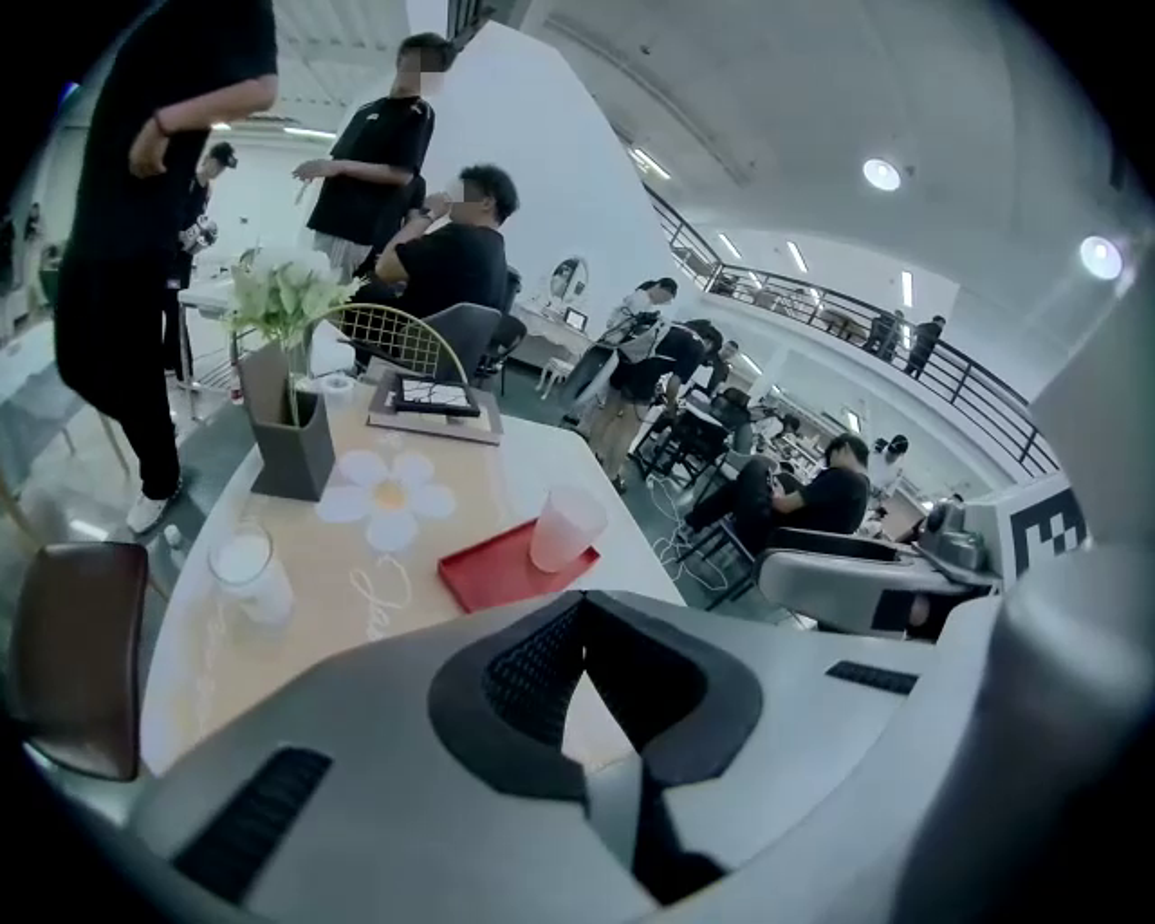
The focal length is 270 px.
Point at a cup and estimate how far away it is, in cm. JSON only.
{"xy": [565, 527], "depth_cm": 29.5}
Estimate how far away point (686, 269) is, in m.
4.326
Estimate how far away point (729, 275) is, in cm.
428.3
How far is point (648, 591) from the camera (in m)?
0.378
